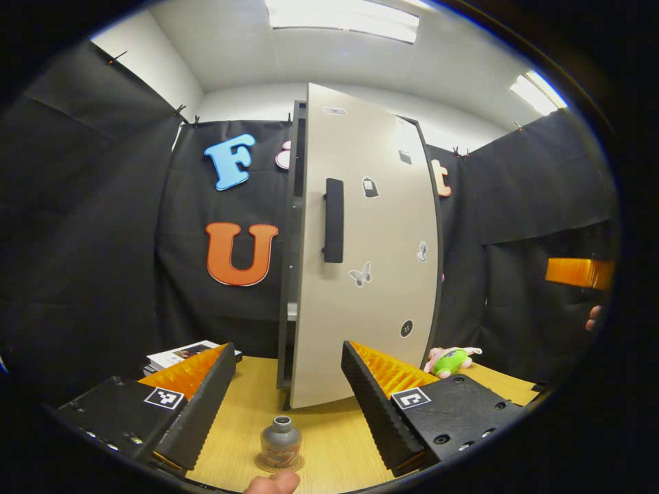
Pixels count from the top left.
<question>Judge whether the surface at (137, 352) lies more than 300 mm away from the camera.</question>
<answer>Yes</answer>
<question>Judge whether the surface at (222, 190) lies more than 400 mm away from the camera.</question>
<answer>Yes</answer>
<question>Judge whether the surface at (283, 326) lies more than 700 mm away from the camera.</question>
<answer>No</answer>
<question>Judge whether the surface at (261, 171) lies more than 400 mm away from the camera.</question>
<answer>Yes</answer>
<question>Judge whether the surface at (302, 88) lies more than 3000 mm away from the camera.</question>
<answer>No</answer>
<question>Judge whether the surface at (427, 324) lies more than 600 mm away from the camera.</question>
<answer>No</answer>
